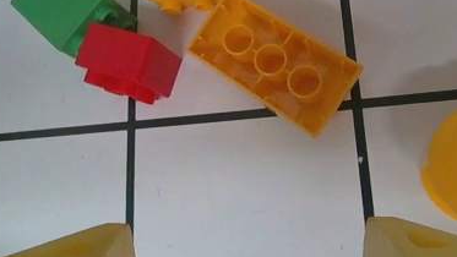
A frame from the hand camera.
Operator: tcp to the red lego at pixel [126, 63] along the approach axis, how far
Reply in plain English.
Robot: 106 mm forward.
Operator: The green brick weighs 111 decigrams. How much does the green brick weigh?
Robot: The green brick weighs 111 decigrams.
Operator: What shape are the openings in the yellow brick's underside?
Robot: The openings are round.
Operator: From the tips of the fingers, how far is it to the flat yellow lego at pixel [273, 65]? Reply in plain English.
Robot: Roughly 104 mm.
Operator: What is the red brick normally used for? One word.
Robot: Building
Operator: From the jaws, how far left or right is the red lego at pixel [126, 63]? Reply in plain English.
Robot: Looks like 46 mm to the left.
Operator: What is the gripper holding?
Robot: The gripper isn't holding anything.
